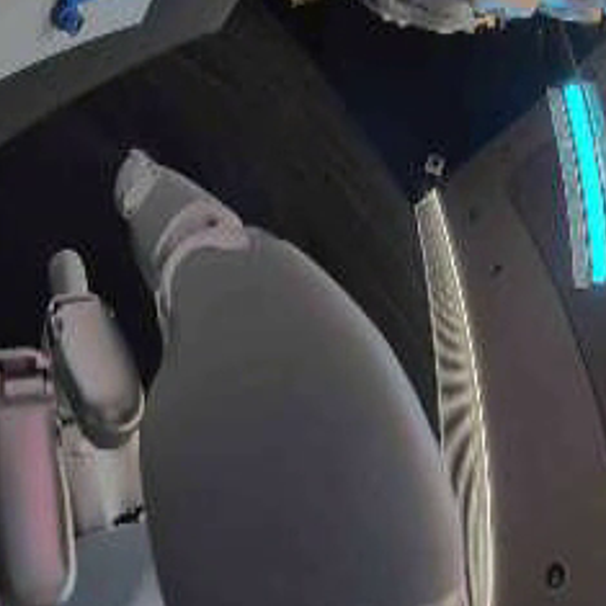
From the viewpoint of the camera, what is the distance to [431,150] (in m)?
2.639

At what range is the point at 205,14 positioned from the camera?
51.4 cm

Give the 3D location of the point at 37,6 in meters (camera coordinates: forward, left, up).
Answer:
(0.154, 0.160, 0.168)

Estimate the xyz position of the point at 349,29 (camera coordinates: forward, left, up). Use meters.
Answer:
(2.204, -0.421, 1.471)

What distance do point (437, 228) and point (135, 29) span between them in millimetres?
2446

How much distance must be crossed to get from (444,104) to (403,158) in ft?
1.508

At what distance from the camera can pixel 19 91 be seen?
198 millimetres

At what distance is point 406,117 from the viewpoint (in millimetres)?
2511

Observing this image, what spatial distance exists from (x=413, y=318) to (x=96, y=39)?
1.799 metres

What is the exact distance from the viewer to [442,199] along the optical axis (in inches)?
103.79

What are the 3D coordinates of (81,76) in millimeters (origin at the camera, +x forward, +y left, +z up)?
(282, 213, 197)

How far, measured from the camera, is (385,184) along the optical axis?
2.371 m

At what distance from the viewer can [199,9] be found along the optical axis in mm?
476

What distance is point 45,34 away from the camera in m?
0.180

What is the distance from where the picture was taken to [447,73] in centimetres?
229.5

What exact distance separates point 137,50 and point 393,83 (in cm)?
240.4

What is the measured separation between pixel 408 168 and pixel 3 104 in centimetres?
285.3
